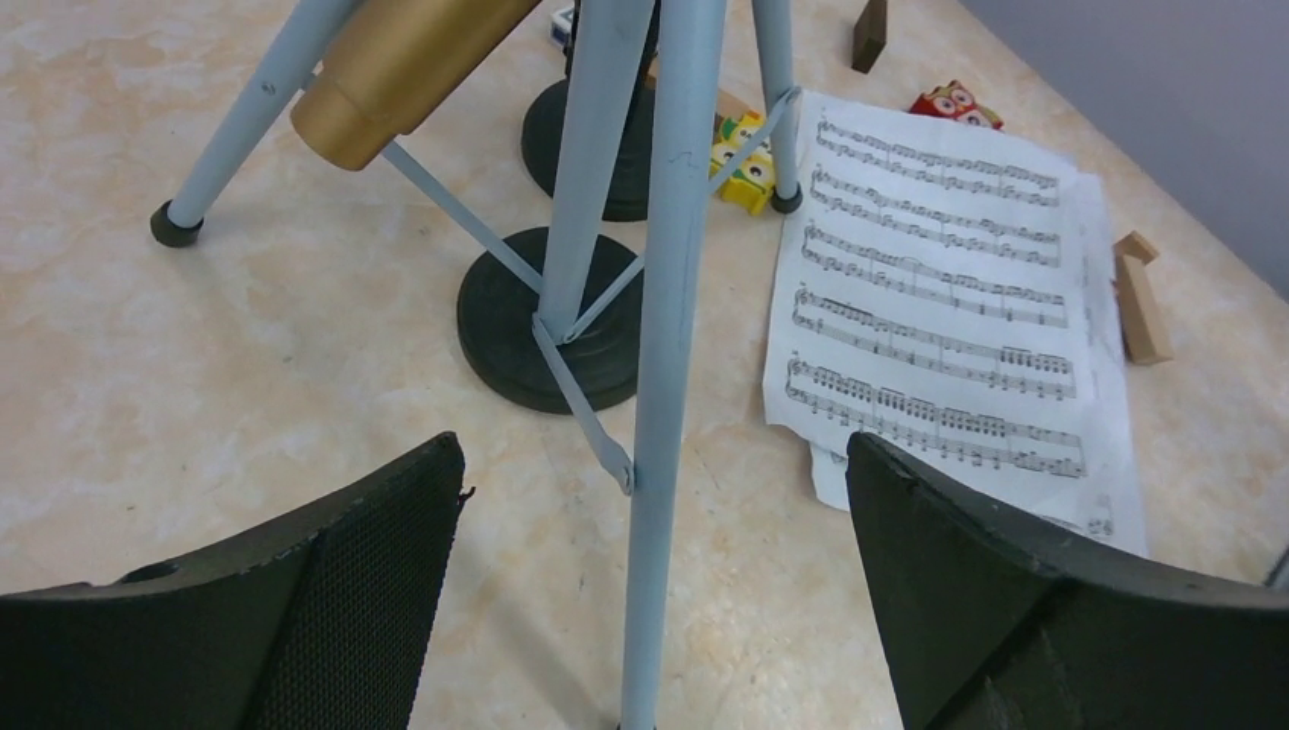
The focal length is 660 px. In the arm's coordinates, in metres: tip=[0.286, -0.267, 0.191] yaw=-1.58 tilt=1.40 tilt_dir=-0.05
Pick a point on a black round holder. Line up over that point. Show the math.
Black round holder: at (494, 300)
Spot straight below the gripper: (571, 598)
Gap right in the picture ≈ -0.050 m
Gap up in the picture ≈ 0.139 m
Picture right, in the arm's axes = (cos(yaw), sin(yaw)) = (cos(-1.58), sin(-1.58)) = (-0.009, -1.000)
Picture up, in the arm's axes = (-sin(yaw), cos(yaw)) = (1.000, -0.009)
Move = gap right × picture right + gap up × picture up = -0.050 × (-0.009, -1.000) + 0.139 × (1.000, -0.009) = (0.139, 0.049) m
Target = tip + move = (0.286, -0.267) + (0.139, 0.049) = (0.425, -0.218) m
Length of the move = √(0.139² + 0.049²) = 0.147 m
Lined up before the move (within 0.02 m)? 0.147 ≥ 0.02, so no
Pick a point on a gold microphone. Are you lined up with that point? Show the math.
Gold microphone: at (409, 46)
Spot straight below the gripper: (571, 598)
Gap right in the picture ≈ -0.071 m
Gap up in the picture ≈ 0.101 m
Picture right, in the arm's axes = (cos(yaw), sin(yaw)) = (cos(-1.58), sin(-1.58)) = (-0.009, -1.000)
Picture up, in the arm's axes = (-sin(yaw), cos(yaw)) = (1.000, -0.009)
Move = gap right × picture right + gap up × picture up = -0.071 × (-0.009, -1.000) + 0.101 × (1.000, -0.009) = (0.102, 0.070) m
Target = tip + move = (0.286, -0.267) + (0.102, 0.070) = (0.388, -0.197) m
Length of the move = √(0.102² + 0.070²) = 0.124 m
Lined up (within 0.02 m)? 0.124 ≥ 0.02, so no
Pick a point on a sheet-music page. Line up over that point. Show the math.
Sheet-music page: at (946, 349)
Spot straight below the gripper: (571, 598)
Gap right in the picture ≈ 0.226 m
Gap up in the picture ≈ 0.159 m
Picture right, in the arm's axes = (cos(yaw), sin(yaw)) = (cos(-1.58), sin(-1.58)) = (-0.009, -1.000)
Picture up, in the arm's axes = (-sin(yaw), cos(yaw)) = (1.000, -0.009)
Move = gap right × picture right + gap up × picture up = 0.226 × (-0.009, -1.000) + 0.159 × (1.000, -0.009) = (0.157, -0.227) m
Target = tip + move = (0.286, -0.267) + (0.157, -0.227) = (0.443, -0.494) m
Length of the move = √(0.157² + (-0.227)²) = 0.276 m
Lined up before the move (within 0.02 m)? 0.276 ≥ 0.02, so no
